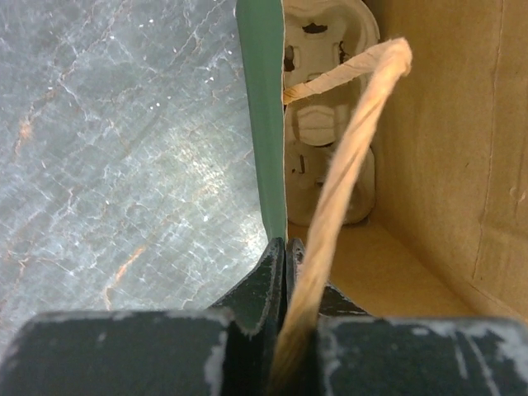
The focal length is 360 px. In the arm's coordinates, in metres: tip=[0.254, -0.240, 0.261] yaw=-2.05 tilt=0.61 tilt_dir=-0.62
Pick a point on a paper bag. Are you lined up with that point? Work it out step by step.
Paper bag: pixel (487, 129)
Going straight down, the gripper lands at: (266, 152)
Offset right in the image ≈ 0.112 m
Offset up in the image ≈ 0.041 m
Image right, in the arm's axes = (cos(yaw), sin(yaw)) = (cos(-2.05), sin(-2.05)) = (-0.461, -0.887)
Image up, in the arm's axes = (-sin(yaw), cos(yaw)) = (0.887, -0.461)
Move = offset right × image right + offset up × image up = 0.112 × (-0.461, -0.887) + 0.041 × (0.887, -0.461) = (-0.015, -0.118) m
Goal = tip + move = (0.254, -0.240) + (-0.015, -0.118) = (0.239, -0.358) m
Distance to move = √((-0.015)² + (-0.118)²) = 0.119 m
Lined up (within 0.02 m)? 0.119 ≥ 0.02, so no
